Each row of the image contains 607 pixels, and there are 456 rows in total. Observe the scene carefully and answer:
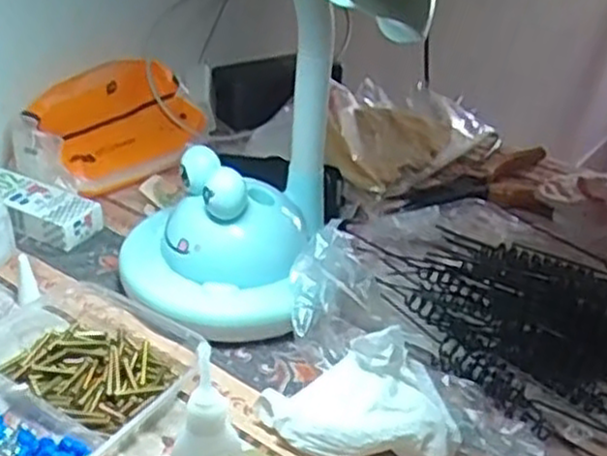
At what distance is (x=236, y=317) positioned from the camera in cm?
46.4

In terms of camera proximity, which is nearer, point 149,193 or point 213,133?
point 149,193

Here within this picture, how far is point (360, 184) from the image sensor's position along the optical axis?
65.3cm

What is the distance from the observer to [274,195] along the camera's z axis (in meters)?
0.504

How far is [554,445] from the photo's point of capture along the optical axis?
16.40 inches

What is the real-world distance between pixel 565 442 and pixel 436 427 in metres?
0.081

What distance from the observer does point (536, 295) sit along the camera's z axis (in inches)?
19.38

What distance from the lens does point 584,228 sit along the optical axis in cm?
60.1

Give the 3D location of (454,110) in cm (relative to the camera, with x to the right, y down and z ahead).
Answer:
(15.1, -11.8, 77.5)

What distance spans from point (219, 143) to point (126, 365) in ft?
1.087

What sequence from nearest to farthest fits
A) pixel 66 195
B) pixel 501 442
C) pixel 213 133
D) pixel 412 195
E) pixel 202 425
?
pixel 202 425 < pixel 501 442 < pixel 66 195 < pixel 412 195 < pixel 213 133

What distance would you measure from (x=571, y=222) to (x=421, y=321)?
19.9 cm

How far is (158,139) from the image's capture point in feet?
2.243

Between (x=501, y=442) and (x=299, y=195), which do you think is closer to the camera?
(x=501, y=442)

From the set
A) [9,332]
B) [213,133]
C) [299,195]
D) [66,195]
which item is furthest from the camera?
[213,133]

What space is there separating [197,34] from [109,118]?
16.1cm

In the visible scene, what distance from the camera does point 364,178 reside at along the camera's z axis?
0.653 meters

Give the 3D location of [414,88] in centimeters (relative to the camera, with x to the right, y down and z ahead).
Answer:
(11.7, -14.7, 81.2)

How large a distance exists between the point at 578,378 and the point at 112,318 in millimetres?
287

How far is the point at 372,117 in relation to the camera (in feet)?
2.441

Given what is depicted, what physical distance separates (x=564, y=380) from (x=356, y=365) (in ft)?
0.438

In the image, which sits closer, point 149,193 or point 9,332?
point 9,332

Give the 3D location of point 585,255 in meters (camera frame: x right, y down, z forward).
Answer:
(0.204, 0.020, 0.565)
